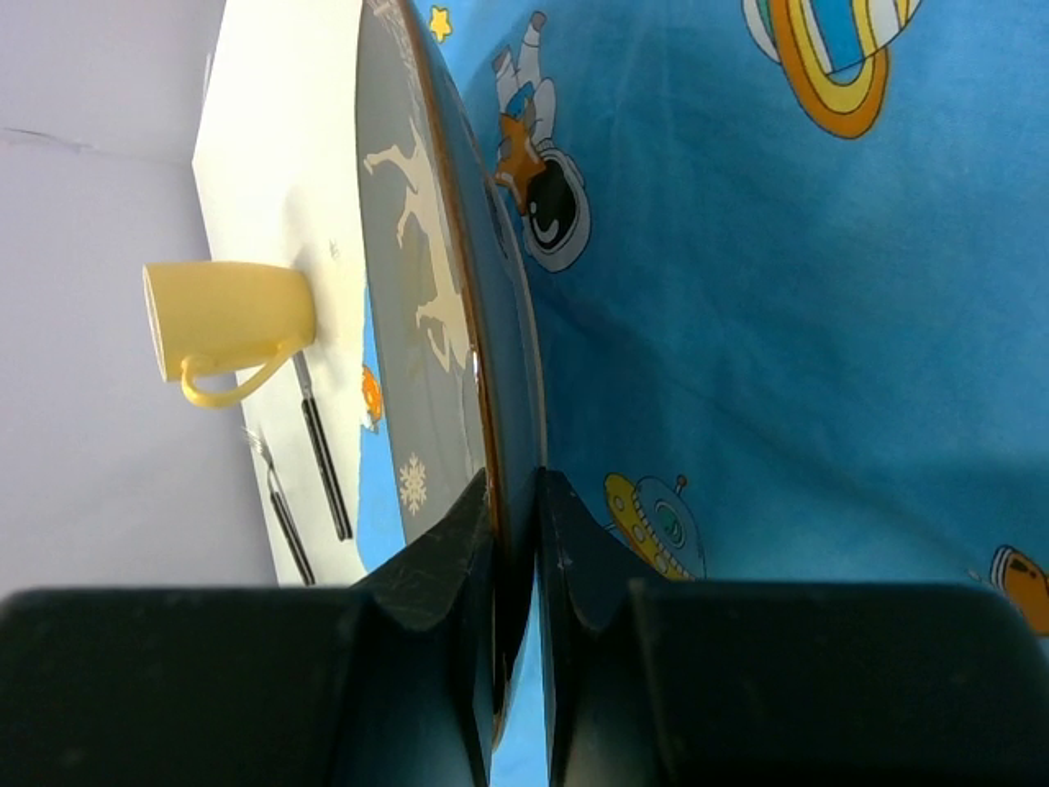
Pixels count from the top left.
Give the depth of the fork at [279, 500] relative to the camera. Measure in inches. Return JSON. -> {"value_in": 26.9}
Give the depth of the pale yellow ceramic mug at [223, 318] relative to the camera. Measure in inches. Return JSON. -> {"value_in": 16.8}
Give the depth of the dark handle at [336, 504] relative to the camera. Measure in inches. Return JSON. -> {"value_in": 19.2}
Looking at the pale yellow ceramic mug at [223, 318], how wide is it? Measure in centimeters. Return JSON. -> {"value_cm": 10.3}
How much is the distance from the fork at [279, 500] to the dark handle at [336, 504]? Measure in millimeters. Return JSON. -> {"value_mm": 232}
